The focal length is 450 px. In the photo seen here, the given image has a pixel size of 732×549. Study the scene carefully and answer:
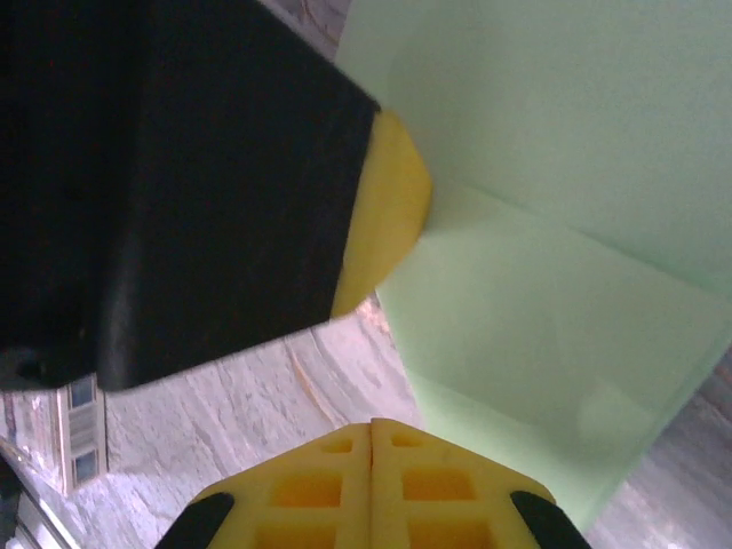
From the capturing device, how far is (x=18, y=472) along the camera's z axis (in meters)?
0.26

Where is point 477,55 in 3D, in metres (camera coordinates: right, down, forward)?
(0.023, -0.046, 0.093)

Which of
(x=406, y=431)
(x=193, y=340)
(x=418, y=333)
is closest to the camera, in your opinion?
(x=193, y=340)

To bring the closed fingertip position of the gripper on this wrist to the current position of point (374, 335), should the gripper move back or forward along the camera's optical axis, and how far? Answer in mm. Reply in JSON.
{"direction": "forward", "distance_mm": 24}

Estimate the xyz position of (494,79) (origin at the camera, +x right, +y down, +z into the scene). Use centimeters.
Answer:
(2.6, -4.0, 9.2)

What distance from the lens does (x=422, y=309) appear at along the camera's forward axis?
0.11m

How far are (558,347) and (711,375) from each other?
0.03m

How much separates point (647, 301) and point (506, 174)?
3.7 centimetres

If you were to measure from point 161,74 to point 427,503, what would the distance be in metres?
0.06

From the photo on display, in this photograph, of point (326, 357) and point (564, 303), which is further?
point (326, 357)

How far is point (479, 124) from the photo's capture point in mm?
95

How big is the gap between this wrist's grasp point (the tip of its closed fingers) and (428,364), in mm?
26

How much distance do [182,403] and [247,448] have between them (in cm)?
3.3

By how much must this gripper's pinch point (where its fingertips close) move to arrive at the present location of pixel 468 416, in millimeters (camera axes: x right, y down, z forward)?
(23, -1, 15)

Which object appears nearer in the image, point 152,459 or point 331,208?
point 331,208

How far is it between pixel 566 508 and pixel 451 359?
41 mm

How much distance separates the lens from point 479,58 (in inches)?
3.65

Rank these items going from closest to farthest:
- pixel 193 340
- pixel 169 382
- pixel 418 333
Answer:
1. pixel 193 340
2. pixel 418 333
3. pixel 169 382

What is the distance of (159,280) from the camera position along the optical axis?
54mm

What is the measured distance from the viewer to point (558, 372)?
9.6cm

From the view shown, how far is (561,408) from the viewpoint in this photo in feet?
0.32

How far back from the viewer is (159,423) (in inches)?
6.88

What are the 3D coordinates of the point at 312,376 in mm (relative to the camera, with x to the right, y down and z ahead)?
(-16, 30, 131)

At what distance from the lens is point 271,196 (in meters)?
0.06

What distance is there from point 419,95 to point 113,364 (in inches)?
3.19

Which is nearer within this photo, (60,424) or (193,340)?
(193,340)

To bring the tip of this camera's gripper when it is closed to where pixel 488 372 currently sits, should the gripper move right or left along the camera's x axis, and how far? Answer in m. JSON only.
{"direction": "right", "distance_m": 0.027}
